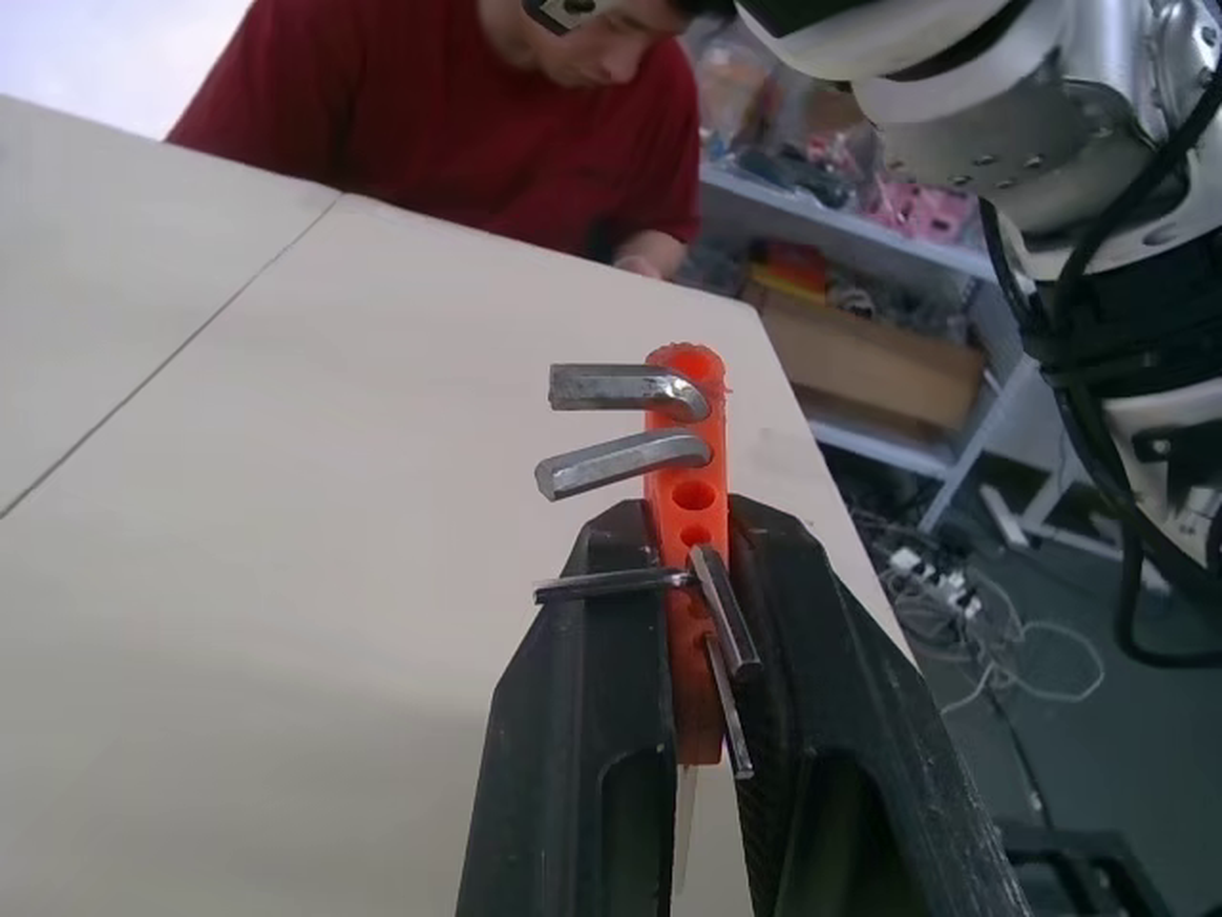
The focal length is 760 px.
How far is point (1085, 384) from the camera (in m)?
0.234
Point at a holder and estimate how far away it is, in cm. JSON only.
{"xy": [688, 501], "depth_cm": 8.2}
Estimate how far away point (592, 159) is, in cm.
83.8
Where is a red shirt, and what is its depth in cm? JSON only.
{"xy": [485, 115], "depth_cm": 79.2}
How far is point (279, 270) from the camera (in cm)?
49.0
